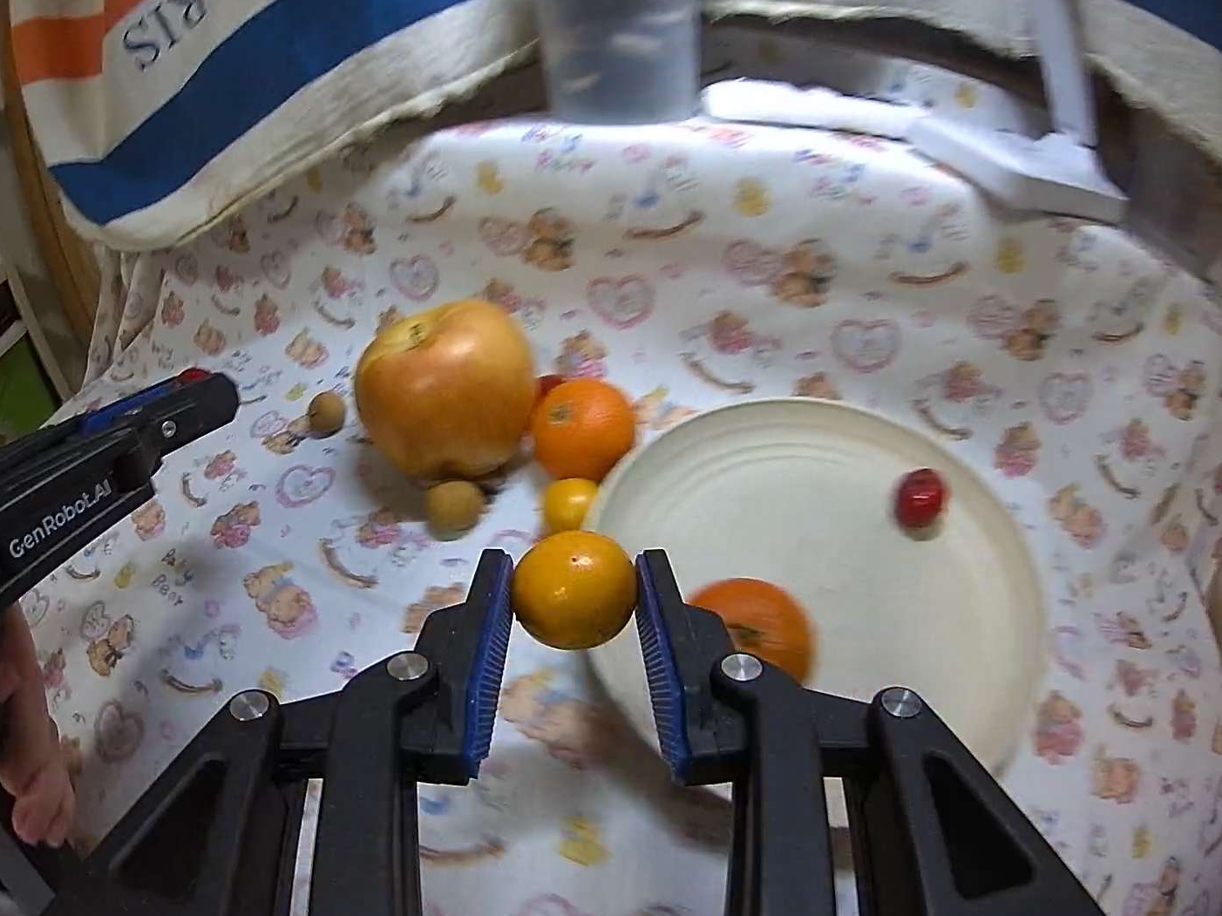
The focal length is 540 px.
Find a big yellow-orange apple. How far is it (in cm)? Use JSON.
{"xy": [444, 383], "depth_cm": 21.0}
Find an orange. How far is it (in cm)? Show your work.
Location: (580, 423)
Edges: (544, 468), (618, 390)
Size in the image = √((618 - 544)² + (468 - 390)²) = 108 px
Real size ≈ 4.8 cm
Depth = focal length × real size / size in the image = 540 × 4.8 / 108 = 24.0 cm
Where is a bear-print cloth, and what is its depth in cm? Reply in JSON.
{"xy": [702, 265], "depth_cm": 25.2}
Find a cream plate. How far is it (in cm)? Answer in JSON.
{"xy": [779, 490], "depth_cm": 23.3}
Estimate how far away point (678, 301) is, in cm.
27.1
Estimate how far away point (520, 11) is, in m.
0.229
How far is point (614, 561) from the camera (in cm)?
11.2
